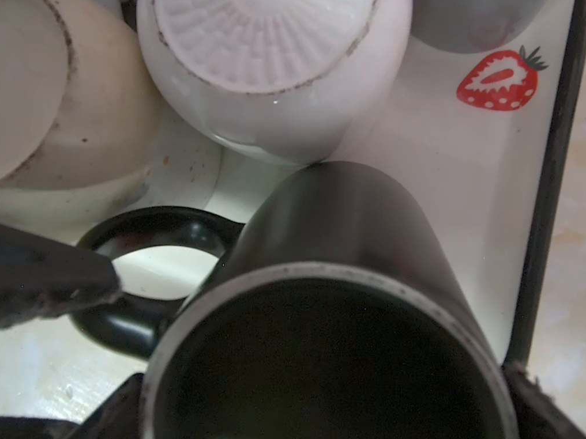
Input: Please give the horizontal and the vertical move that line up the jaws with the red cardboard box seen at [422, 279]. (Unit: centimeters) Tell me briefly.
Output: I can't answer that: there isn't a red cardboard box in the photo.
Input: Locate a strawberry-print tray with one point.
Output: [526, 176]
